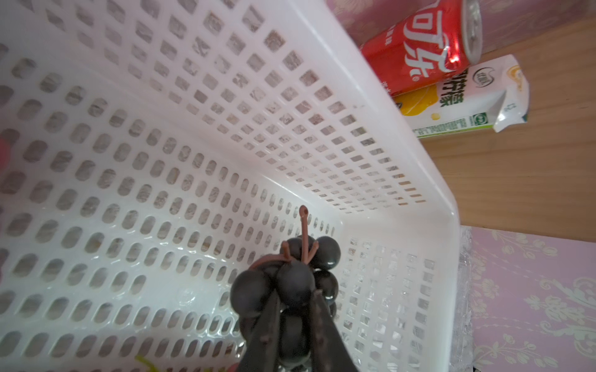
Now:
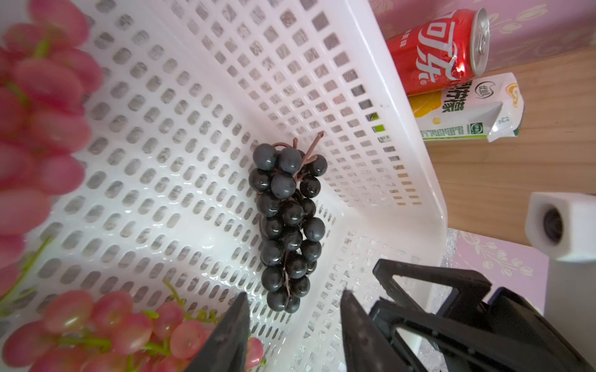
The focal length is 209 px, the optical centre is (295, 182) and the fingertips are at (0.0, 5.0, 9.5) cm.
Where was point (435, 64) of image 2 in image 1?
[425, 58]
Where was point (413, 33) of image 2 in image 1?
[397, 28]
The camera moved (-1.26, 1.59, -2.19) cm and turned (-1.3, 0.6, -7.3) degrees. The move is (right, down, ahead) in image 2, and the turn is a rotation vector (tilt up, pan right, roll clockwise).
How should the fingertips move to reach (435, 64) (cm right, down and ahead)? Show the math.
Match in image 1: (425, 58)
Lens distortion: small
With the camera's turn undone = (425, 58) rotated by (1.3, -0.6, 7.3) degrees = (439, 70)
Disparity in y = 70 − 64 = 6 px, too small to triangulate
Depth ≈ 20.1 cm
Right of the camera ≈ 13.4 cm
Down from the camera ≈ -10.7 cm
From the fingertips = (right, down, depth) − fingertips = (13.4, -10.7, 20.1) − (0.0, 5.0, 9.5) = (13.4, -15.7, 10.6) cm
Would the fingertips close on that exact spot? no
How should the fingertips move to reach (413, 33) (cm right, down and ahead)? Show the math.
Match in image 1: (397, 28)
Lens distortion: small
With the camera's turn undone = (397, 28) rotated by (1.3, -0.6, 7.3) degrees = (415, 36)
Disparity in y = 36 − 33 = 3 px, too small to triangulate
Depth ≈ 21.4 cm
Right of the camera ≈ 12.0 cm
Down from the camera ≈ -14.4 cm
From the fingertips = (right, down, depth) − fingertips = (12.0, -14.4, 21.4) − (0.0, 5.0, 9.5) = (12.0, -19.4, 11.9) cm
Would the fingertips close on that exact spot? no
